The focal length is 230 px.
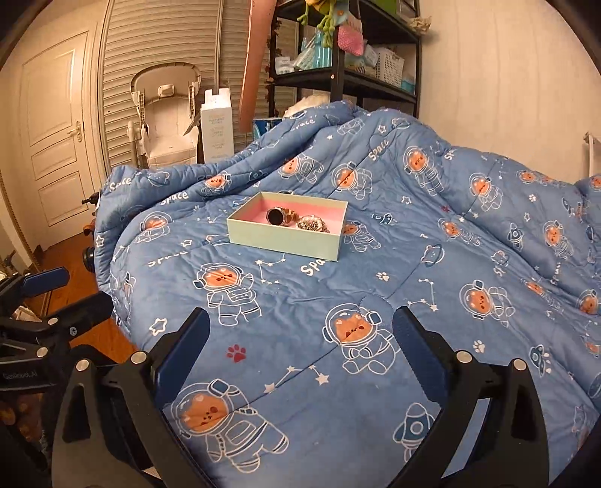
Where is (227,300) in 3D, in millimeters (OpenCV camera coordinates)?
(-96, 77, 288)

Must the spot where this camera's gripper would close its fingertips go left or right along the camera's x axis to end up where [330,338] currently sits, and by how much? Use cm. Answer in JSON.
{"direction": "right", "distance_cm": 3.4}

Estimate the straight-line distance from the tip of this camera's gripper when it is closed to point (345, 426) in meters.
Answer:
0.14

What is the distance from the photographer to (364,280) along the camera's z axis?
1.101ft

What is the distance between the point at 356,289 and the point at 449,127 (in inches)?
52.71

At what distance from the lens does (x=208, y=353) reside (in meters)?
0.21

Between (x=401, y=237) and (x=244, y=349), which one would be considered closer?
(x=244, y=349)

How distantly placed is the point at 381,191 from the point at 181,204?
1.602ft

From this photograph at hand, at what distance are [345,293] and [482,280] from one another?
0.26m

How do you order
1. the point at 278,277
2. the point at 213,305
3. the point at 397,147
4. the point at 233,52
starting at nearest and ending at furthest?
1. the point at 213,305
2. the point at 278,277
3. the point at 397,147
4. the point at 233,52

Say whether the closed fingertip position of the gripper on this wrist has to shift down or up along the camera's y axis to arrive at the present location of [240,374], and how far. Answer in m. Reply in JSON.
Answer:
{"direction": "down", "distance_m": 0.095}

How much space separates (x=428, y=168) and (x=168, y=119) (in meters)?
1.54

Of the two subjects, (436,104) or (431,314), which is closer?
(431,314)

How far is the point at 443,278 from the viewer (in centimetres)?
33.1

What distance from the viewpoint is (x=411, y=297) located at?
0.31 m

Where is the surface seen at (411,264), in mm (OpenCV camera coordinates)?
(192, 39, 367)

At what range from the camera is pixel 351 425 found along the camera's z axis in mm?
156

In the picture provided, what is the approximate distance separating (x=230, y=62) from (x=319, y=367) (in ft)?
6.32

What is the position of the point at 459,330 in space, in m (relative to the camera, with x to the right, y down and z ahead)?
(0.218, 0.120, 0.243)

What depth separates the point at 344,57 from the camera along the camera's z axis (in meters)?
0.67

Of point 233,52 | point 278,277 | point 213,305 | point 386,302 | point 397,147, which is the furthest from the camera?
point 233,52

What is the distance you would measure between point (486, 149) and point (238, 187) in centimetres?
131.9

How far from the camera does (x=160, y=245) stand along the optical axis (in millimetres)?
372

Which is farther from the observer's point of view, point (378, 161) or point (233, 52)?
point (233, 52)

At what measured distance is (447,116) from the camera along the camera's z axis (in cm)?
103.3

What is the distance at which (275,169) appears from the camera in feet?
2.03

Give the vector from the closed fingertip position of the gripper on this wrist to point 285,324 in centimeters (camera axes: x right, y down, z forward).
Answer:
(-1.9, 6.1, 13.4)
